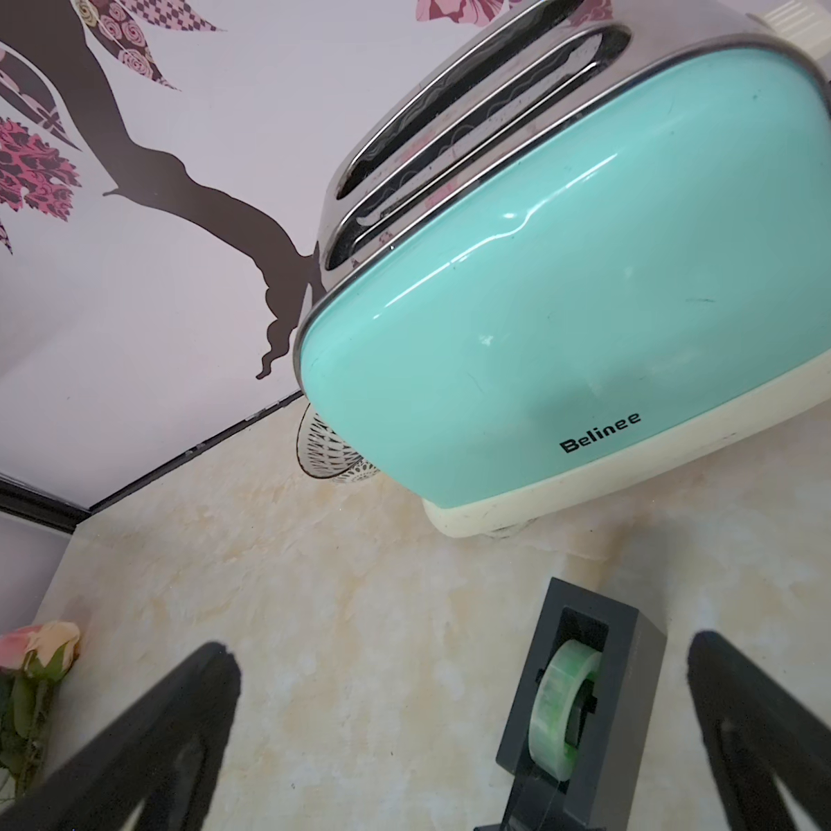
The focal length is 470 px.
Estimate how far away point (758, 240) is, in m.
0.178
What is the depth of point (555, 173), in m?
0.162
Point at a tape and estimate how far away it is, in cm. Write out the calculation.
Position in the image: (572, 670)
Edge pixels: (533, 702), (583, 715)
Apparent size = sqrt((583 - 533)^2 + (715 - 702)^2) = 52 px
Physical size: about 2.1 cm
Depth = focal length * physical size / apparent size = 470 * 2.1 / 52 = 19.0 cm
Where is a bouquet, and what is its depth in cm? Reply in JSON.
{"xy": [32, 656], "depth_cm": 51.2}
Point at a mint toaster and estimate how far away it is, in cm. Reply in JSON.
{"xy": [591, 304], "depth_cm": 19.4}
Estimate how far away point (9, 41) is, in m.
0.349
